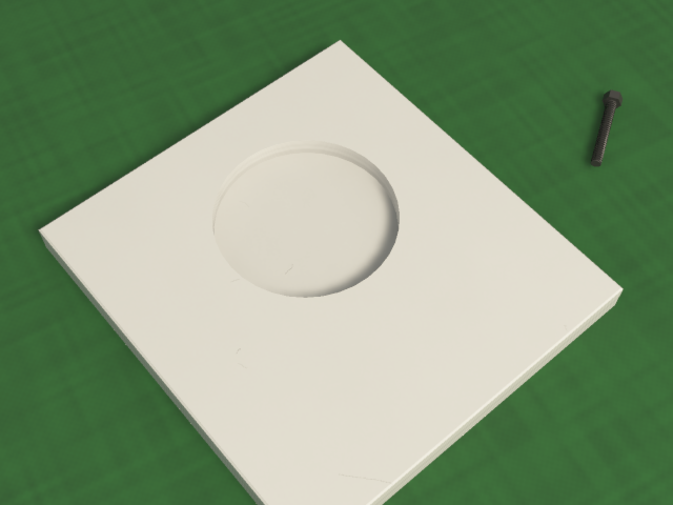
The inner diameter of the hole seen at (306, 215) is 4.8 centimeters.
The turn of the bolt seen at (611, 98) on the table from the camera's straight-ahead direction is 18°.
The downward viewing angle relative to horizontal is 59°.
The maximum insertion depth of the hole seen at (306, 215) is 0.6 centimeters.
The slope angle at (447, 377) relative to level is 0°.
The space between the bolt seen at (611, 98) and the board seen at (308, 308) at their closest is 2.7 centimeters.
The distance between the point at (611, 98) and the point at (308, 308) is 10.9 centimeters.
